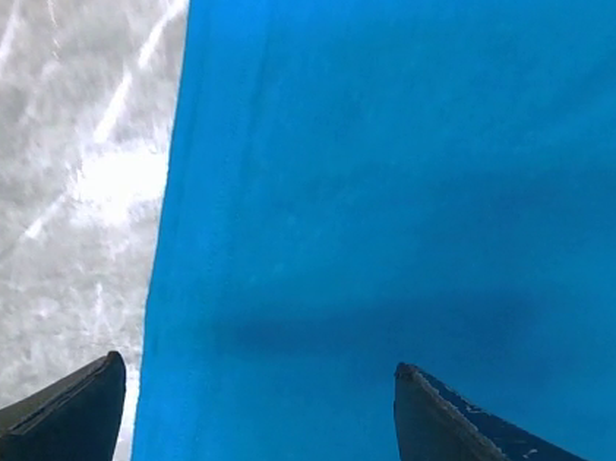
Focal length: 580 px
<question>Tell me the sideways offset of the teal cloth at (x=460, y=163) relative to the end effector.
(A) right by 6.4 centimeters
(B) left by 6.4 centimeters</question>
<answer>A</answer>
<question>Teleop check — nudging the hand 4 centimeters forward, would it still be short of the teal cloth at (x=460, y=163)?
(A) No
(B) Yes</question>
<answer>B</answer>
